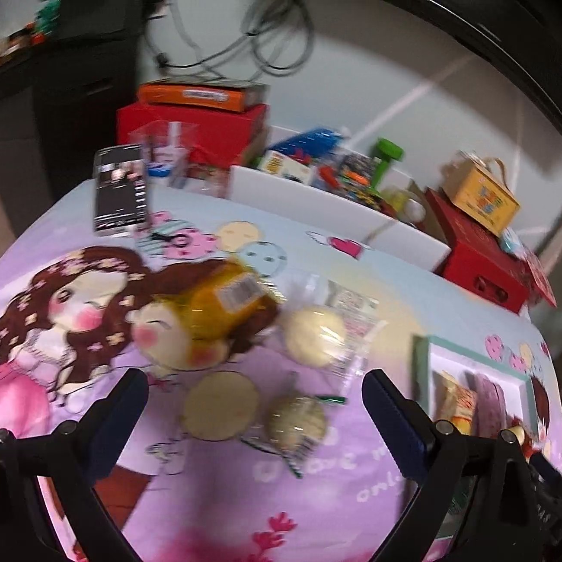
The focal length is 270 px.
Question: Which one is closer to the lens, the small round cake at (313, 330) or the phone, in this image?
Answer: The small round cake.

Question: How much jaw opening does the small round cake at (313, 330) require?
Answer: 0.056 metres.

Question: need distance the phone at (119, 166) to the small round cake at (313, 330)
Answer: 0.348 metres.

